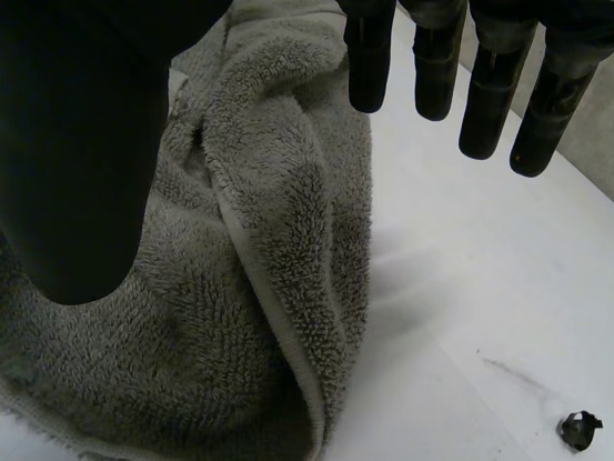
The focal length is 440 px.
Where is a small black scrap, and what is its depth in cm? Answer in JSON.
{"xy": [577, 427], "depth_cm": 22.5}
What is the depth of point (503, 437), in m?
0.21
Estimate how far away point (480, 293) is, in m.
0.28
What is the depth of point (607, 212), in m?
0.58
